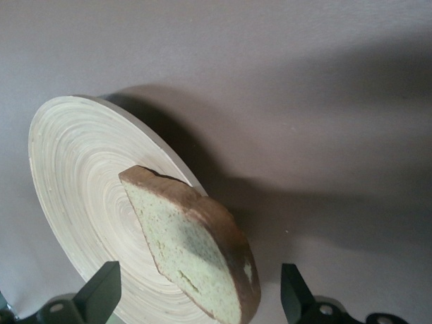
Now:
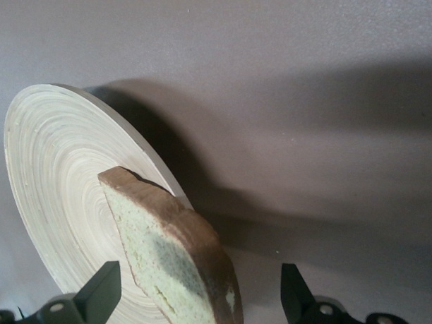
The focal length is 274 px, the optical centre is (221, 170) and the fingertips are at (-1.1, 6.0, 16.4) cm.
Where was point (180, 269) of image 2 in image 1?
[202, 248]
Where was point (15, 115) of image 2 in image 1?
[38, 126]
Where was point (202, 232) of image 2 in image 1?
[219, 214]
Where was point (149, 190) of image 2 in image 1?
[168, 183]
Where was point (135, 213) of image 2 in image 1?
[157, 205]
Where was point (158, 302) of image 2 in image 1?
[182, 285]
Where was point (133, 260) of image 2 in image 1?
[156, 250]
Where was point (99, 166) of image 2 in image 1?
[118, 167]
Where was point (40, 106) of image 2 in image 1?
[61, 116]
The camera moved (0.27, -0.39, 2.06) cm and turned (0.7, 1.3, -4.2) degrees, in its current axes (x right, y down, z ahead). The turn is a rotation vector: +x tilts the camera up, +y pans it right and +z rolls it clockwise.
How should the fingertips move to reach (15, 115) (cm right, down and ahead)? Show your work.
In image 1: (38, 126)
Lens distortion: small
With the camera's turn undone = (38, 126) rotated by (-0.7, -1.3, 4.2) degrees = (33, 115)
Disparity in x = 33 - 15 = 18 px
Pixels from centre = 33 - 221 = -188 px
Depth = (focal length * move right - pixels from centre * move ahead) / disparity = (274 * 0.27 - (-188) * 2.06) / 18 = (73.98 - (-387.28)) / 18 = 461.26 / 18 = 25.6 cm
Right of the camera ≈ -19.5 cm
Down from the camera ≈ -5.2 cm
From the fingertips = (right, down, depth) - fingertips = (-19.5, -5.2, 25.6) - (-1.1, 6.0, 16.4) = (-18.4, -11.2, 9.2) cm
Is that point where the fingertips would close? no
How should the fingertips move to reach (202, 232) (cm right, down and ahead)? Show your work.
In image 1: (219, 214)
Lens distortion: small
With the camera's turn undone = (219, 214) rotated by (-0.7, -1.3, 4.2) degrees = (209, 217)
Disparity in y = 217 - 232 = -15 px
Pixels from centre = 217 - 170 = 47 px
Depth = (focal length * move down - pixels from centre * move ahead) / disparity = (274 * (-0.39) - 47 * 2.06) / (-15) = (-106.86 - 96.82) / (-15) = -203.68 / (-15) = 13.6 cm
Right of the camera = (x - centre x) * depth / focal length = (202 - 221) * 13.6 / 274 = -0.9 cm
Down from the camera = (y - centre y) * depth / focal length = (232 - 170) * 13.6 / 274 = 3.1 cm
From the fingertips = (right, down, depth) - fingertips = (-0.9, 3.1, 13.6) - (-1.1, 6.0, 16.4) = (0.2, -2.9, -2.8) cm
Is that point where the fingertips would close? no
